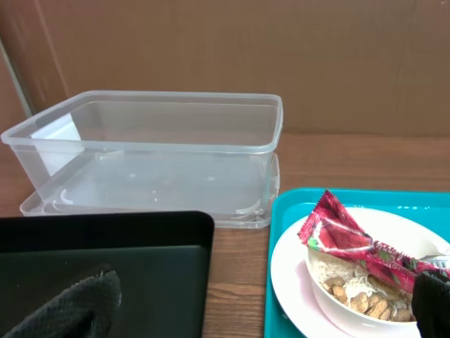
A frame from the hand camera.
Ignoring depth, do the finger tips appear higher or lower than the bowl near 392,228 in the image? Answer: The finger tips are lower in the image.
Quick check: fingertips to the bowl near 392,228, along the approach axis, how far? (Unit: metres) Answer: Around 0.21 metres to go.
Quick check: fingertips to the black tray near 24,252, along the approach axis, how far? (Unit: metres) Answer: Around 0.19 metres to go.
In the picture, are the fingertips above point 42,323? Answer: Yep.
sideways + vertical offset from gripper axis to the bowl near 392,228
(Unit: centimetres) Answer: To line the gripper up with the bowl near 392,228 in its own frame, it should move 14 centimetres to the right and 13 centimetres down.
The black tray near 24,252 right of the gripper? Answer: Nope
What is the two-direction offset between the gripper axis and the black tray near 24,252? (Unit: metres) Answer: You'd move 0.26 metres to the left and 0.15 metres down.
